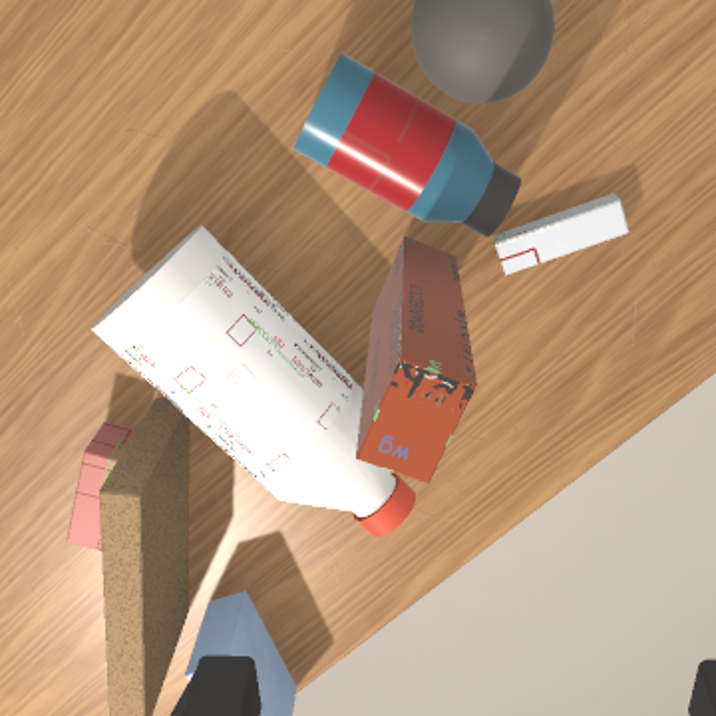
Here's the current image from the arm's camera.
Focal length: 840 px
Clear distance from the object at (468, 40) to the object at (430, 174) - 0.8 centimeters
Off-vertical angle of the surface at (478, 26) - 82 deg
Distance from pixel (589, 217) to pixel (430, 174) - 8.3 centimeters
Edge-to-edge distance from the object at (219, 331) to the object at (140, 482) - 1.5 centimeters
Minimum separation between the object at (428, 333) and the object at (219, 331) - 2.2 centimeters
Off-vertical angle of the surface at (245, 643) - 0 deg
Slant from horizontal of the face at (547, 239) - 1 deg
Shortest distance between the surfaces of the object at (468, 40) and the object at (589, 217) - 6.3 centimeters
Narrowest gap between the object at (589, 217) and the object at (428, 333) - 1.9 centimeters
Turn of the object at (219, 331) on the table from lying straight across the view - 48 deg
